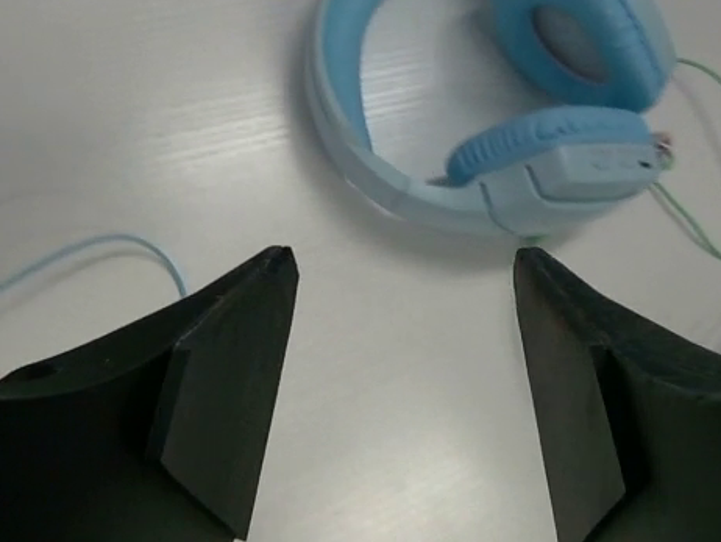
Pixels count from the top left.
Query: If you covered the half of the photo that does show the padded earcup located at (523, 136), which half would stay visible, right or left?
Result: left
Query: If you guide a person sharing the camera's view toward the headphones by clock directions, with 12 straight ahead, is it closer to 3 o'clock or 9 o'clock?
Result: 3 o'clock
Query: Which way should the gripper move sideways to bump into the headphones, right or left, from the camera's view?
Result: right
